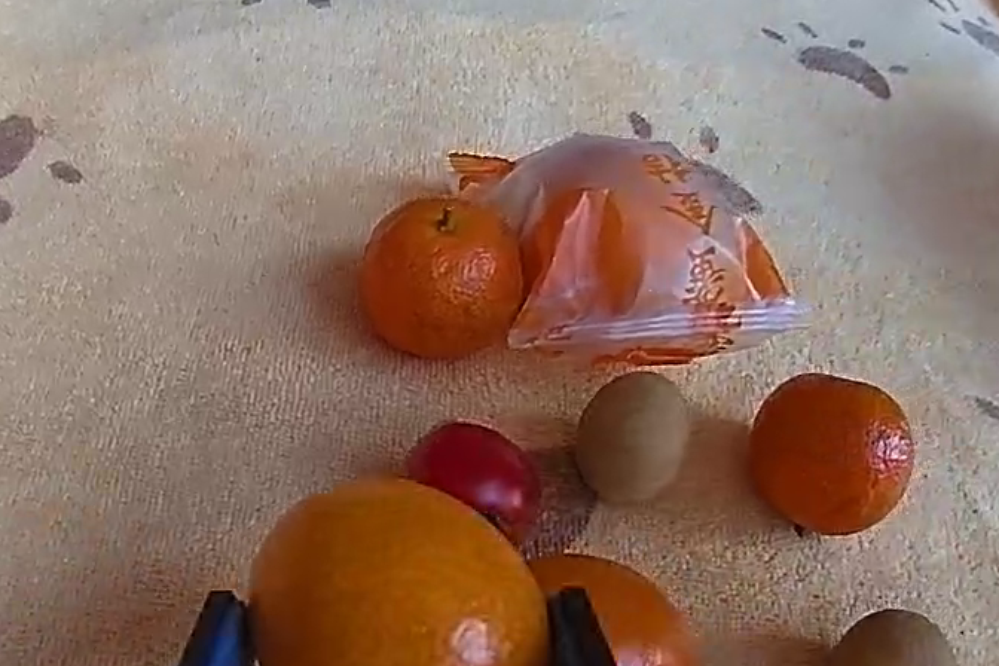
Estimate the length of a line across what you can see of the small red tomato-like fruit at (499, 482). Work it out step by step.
Actual size ≈ 2.7 cm
Opposite edges: (425, 436), (540, 508)
Apparent size = √((540 - 425)² + (508 - 436)²) = 136 px
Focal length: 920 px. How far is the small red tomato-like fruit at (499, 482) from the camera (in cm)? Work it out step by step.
Distance = focal length · actual size / apparent size = 920 · 2.7 / 136 = 18.3 cm
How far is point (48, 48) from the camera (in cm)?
31.1
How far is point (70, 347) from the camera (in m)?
0.220
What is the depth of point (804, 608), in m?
0.189
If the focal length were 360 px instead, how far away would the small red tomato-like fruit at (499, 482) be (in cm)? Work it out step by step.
Distance = focal length · actual size / apparent size = 360 · 2.7 / 136 = 7.1 cm
